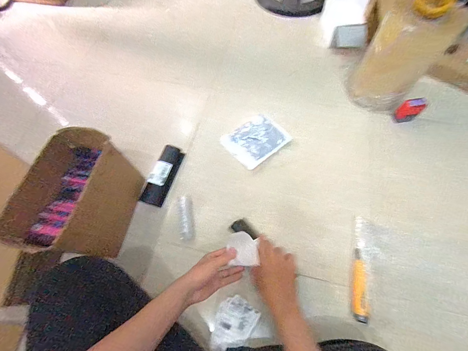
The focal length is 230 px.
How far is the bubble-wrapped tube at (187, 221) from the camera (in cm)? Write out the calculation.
Endpoints: (185, 195), (188, 241)
Physical size ≈ 13.3 cm
Apparent size = √((188 - 185)² + (241 - 195)²) = 46 px
Depth = focal length × physical size / apparent size = 230 × 13.3 / 46 = 66.5 cm
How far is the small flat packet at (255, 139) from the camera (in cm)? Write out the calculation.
Endpoints: (233, 156), (277, 124)
Physical size ≈ 18.3 cm
Apparent size = √((277 - 233)² + (156 - 124)²) = 54 px
Depth = focal length × physical size / apparent size = 230 × 18.3 / 54 = 77.9 cm
